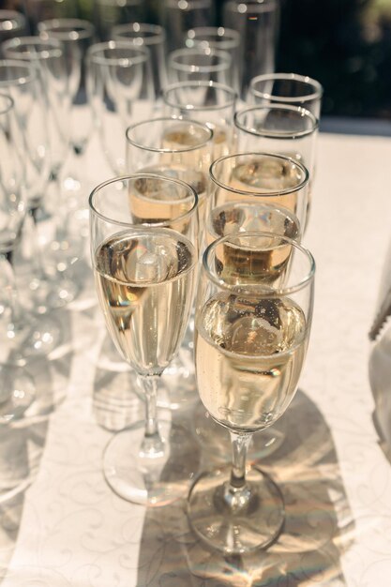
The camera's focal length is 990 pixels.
Input: If I'm looking through this camera, how far away is the spot at pixel (335, 294)? [millimetres]
Output: 688mm
Input: If I'm looking through this camera, how far away is the glass stem at (151, 419)? [millimetres]
Output: 584mm
Input: If I'm looking through this camera, how far away is the spot at pixel (155, 192)? [millimetres]
Output: 541mm
Input: If I'm looking through this camera, how far away is the champagne flute at (145, 317)? [millimetres]
Output: 509mm
Input: If I'm looking through this camera, how far away is the glass base at (150, 469)? [millimetres]
Output: 581mm
Input: If I'm looking through this camera, how far away is the glass rim at (260, 286)? [millimetres]
Output: 471mm
Input: Where along the depth axis is the spot at pixel (153, 483), counting from the camera? [millimetres]
Output: 561mm
